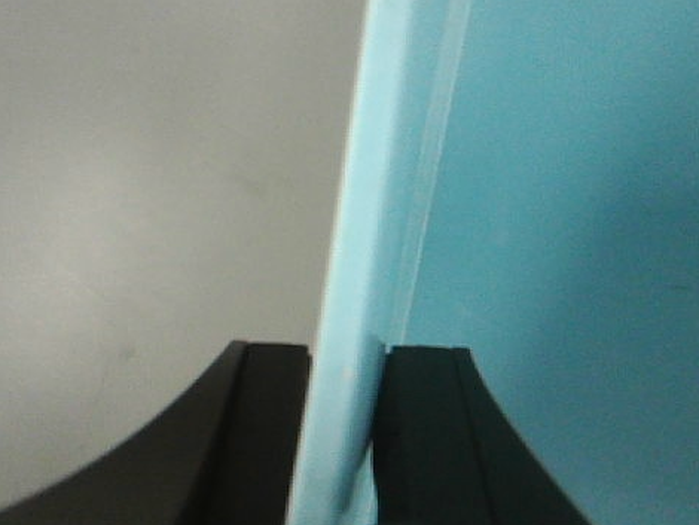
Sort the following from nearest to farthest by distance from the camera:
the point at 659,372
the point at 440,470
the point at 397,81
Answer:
the point at 440,470
the point at 397,81
the point at 659,372

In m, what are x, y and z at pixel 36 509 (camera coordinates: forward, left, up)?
(0.071, 0.030, -0.023)

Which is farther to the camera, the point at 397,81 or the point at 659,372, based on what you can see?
the point at 659,372

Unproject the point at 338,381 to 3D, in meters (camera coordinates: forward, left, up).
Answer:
(0.095, 0.001, -0.015)

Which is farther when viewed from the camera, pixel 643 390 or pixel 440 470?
pixel 643 390

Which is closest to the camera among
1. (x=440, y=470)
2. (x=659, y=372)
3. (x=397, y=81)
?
(x=440, y=470)

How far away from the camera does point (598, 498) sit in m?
0.223

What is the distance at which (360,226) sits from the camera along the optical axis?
14.9 cm

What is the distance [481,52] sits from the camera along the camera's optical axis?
238 millimetres

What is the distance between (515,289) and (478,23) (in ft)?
0.283

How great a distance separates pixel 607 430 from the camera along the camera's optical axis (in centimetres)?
21.4

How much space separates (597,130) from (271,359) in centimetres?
15.6

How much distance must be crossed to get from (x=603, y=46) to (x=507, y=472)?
0.177 m

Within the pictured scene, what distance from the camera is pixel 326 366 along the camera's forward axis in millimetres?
97

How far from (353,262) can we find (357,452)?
39mm

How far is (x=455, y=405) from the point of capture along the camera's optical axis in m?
0.099

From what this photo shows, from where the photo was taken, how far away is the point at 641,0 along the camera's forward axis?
21.7cm

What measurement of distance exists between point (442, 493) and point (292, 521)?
17mm

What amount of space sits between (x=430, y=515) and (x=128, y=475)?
0.104 feet

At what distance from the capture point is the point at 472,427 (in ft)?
0.309

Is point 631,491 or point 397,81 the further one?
point 631,491

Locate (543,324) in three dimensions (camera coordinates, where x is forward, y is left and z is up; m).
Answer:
(0.229, -0.060, -0.019)

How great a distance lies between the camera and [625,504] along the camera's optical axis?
8.74 inches
